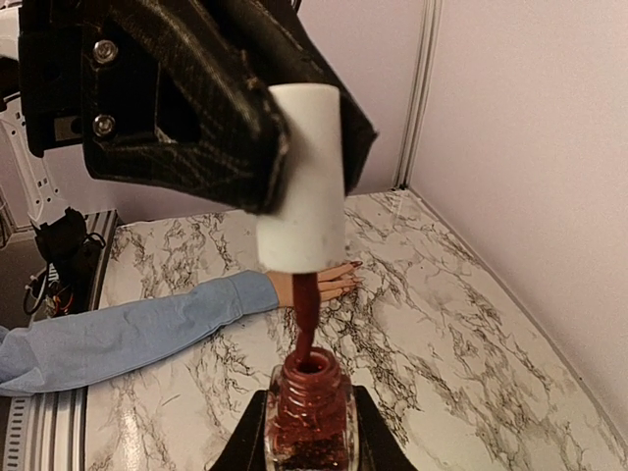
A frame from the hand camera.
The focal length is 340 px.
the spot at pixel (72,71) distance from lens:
7.8 cm.
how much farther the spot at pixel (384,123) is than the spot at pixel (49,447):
50.7 cm.
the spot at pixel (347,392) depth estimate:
8.0 cm.
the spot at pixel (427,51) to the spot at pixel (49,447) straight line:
101.0 cm.
